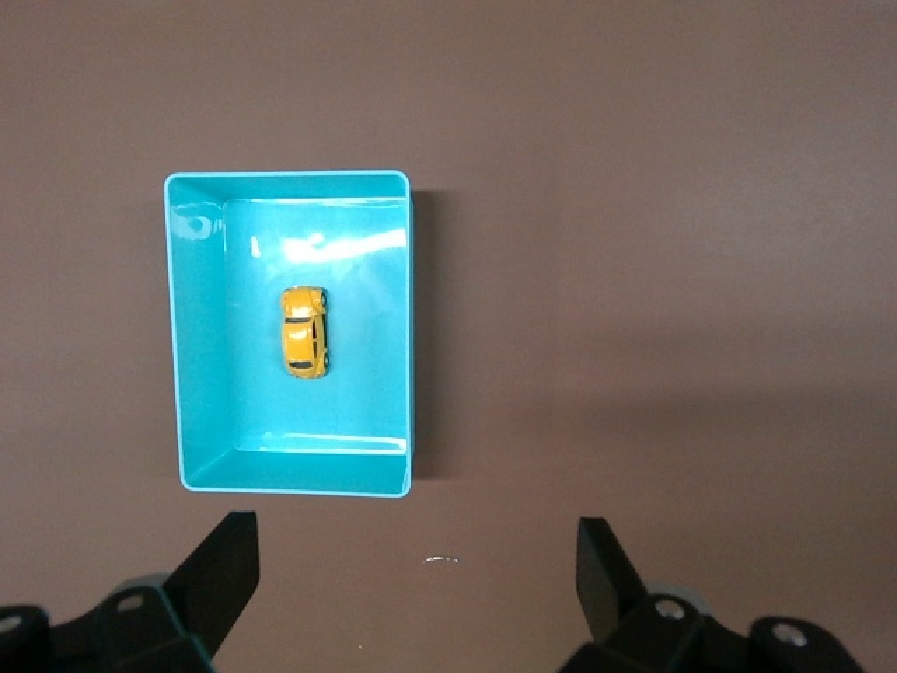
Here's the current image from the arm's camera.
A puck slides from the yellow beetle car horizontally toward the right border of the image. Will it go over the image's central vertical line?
yes
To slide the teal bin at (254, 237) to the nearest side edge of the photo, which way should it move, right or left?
left
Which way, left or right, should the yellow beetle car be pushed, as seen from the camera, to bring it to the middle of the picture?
right
